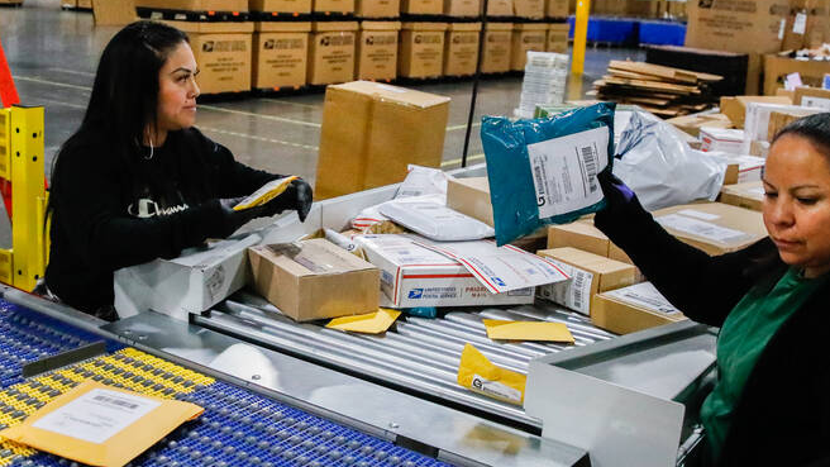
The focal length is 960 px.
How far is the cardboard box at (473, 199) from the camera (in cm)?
321.1
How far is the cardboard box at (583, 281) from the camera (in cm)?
273.4
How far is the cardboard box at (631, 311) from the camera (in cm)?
256.6
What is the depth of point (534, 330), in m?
2.473
